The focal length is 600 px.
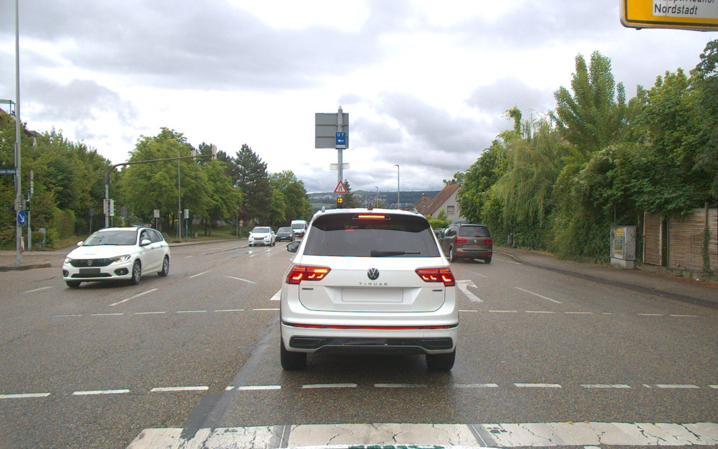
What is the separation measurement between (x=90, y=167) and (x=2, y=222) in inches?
1181

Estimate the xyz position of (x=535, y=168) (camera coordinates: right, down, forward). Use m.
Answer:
(9.08, -2.64, 32.11)

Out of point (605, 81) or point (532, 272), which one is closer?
point (532, 272)

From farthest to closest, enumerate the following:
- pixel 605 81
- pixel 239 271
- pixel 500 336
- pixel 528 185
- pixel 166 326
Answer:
pixel 528 185, pixel 605 81, pixel 239 271, pixel 166 326, pixel 500 336

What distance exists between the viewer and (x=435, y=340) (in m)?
5.52

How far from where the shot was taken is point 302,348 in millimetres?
5476

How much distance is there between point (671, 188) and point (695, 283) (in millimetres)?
3532

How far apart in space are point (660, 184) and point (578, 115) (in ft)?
20.5

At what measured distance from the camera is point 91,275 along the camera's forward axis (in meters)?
15.7

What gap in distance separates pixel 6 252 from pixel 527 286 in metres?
29.7

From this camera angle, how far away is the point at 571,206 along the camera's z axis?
982 inches

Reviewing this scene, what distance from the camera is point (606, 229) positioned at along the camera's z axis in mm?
22449

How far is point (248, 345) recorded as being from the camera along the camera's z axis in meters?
7.56

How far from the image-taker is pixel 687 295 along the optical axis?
45.9 ft

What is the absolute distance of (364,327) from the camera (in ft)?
17.9

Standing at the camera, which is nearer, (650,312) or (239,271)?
(650,312)

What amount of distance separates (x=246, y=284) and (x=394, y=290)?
34.1 feet

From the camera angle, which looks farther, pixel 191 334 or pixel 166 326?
pixel 166 326

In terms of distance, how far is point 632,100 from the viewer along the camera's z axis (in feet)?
89.9

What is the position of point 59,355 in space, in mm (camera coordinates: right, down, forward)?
(-3665, 1537, 7241)

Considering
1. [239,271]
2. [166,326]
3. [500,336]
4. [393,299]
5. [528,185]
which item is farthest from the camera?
[528,185]

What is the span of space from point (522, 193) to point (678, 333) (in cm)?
2460

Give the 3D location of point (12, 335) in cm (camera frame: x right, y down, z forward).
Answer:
(-515, 159, 883)
